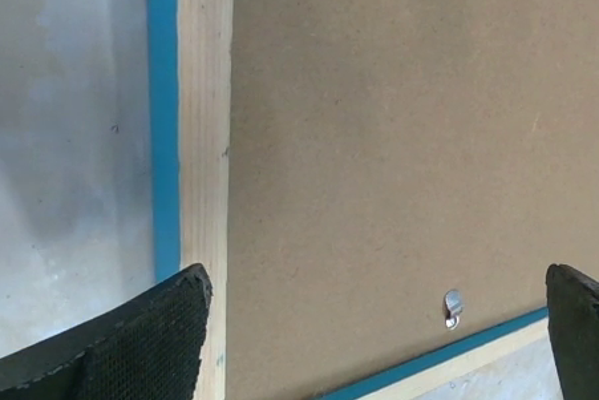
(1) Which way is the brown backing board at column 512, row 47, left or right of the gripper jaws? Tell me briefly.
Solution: Right for the brown backing board.
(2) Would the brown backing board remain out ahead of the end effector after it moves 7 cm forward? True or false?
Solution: true
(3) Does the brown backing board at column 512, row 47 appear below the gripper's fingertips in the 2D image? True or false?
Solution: False.
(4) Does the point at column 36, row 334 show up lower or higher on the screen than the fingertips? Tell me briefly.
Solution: The point at column 36, row 334 is lower in the image.
